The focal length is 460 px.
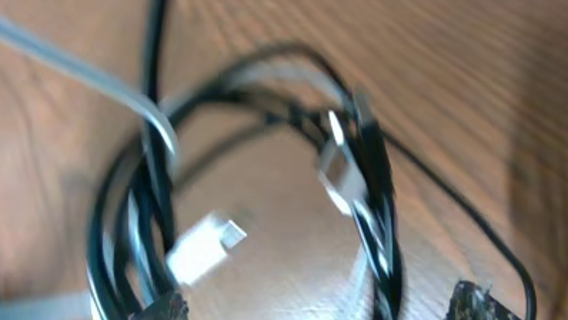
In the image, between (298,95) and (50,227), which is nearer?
(298,95)

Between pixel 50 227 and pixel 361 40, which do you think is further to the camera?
pixel 50 227

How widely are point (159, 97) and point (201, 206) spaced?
0.132 meters

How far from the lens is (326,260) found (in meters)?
0.293

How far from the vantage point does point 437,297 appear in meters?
0.247

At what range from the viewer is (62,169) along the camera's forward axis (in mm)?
515

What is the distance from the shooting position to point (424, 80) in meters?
0.286

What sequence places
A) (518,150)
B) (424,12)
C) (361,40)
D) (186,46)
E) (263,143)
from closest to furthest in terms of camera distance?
(518,150) < (424,12) < (361,40) < (263,143) < (186,46)

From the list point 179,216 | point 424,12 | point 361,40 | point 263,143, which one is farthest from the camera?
point 179,216

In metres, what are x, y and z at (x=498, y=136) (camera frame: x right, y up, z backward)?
(0.119, 0.013, -0.251)

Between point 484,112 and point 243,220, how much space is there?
182 millimetres

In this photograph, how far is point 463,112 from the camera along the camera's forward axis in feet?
0.874

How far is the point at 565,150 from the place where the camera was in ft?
0.751

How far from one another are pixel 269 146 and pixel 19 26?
1.798 ft

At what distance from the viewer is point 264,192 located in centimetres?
33.8

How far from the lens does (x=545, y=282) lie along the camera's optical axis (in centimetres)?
21.8

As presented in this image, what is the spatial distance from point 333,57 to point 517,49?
0.409 ft

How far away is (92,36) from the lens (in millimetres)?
556

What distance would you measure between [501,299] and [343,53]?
191mm

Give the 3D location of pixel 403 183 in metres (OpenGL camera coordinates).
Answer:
(0.072, -0.014, -0.277)

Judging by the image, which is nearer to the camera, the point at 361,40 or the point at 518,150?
the point at 518,150

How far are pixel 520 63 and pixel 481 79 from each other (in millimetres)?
22

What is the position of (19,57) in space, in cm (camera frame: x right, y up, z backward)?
(-37.0, 14.3, -66.6)
